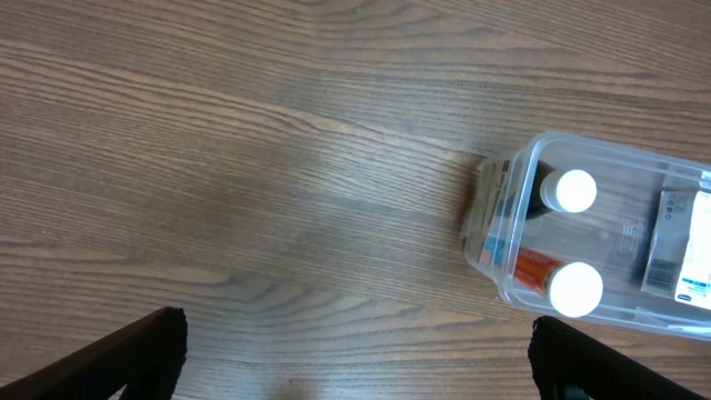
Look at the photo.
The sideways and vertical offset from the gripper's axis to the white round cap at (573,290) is 13.4 cm to the right and 7.4 cm down.
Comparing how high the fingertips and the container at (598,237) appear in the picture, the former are lower.
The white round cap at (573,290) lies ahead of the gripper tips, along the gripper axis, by 10.3 cm.
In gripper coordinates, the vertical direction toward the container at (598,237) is down.
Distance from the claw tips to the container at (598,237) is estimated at 37.6 cm.
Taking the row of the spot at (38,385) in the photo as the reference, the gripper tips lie above it.
